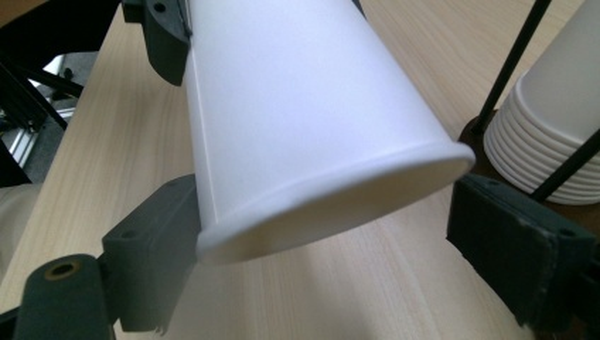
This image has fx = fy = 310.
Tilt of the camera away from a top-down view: 39 degrees
